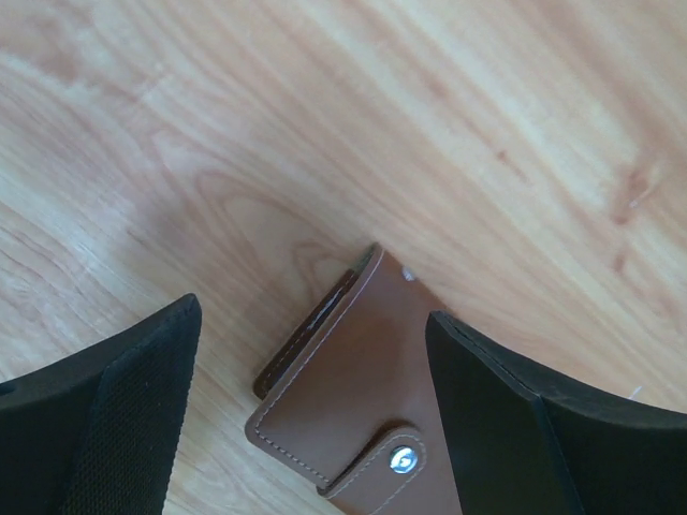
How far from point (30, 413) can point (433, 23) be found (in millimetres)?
180

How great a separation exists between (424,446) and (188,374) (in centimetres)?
8.7

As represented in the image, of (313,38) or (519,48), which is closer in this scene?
(313,38)

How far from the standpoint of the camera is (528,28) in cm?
19.2

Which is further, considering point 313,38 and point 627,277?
point 627,277

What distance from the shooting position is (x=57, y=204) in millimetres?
146

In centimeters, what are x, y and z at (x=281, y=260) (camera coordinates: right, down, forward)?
(-2.3, 0.1, 16.9)

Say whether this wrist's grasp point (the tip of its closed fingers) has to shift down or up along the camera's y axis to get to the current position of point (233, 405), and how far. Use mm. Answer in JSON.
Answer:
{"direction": "down", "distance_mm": 34}

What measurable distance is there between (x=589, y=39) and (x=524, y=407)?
18.3 centimetres

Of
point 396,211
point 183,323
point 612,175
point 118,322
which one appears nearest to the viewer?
point 183,323

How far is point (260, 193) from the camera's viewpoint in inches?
6.55

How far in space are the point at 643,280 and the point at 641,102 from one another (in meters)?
0.079

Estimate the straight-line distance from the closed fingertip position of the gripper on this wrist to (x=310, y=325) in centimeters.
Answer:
1.6

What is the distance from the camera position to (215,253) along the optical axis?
0.532ft

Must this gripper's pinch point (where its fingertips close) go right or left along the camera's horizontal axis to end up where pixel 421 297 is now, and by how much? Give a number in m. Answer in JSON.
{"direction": "right", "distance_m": 0.038}

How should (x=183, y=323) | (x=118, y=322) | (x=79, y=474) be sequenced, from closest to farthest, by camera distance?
(x=79, y=474) < (x=183, y=323) < (x=118, y=322)

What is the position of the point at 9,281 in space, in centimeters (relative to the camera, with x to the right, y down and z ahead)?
(-10.9, 0.8, 14.3)

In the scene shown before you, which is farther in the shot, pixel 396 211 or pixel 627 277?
pixel 627 277

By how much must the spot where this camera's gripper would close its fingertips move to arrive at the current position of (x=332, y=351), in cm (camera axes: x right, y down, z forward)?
(0.6, 1.2, 0.8)

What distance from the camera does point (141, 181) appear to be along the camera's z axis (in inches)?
6.06

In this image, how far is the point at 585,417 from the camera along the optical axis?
6.9 cm

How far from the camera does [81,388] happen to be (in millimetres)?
79

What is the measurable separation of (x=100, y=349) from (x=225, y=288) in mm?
65

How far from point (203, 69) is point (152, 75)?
17 millimetres

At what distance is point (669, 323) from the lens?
22.4cm

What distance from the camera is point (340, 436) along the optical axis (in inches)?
6.27

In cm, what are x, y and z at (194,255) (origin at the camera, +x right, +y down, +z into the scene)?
(-5.2, -0.1, 16.0)
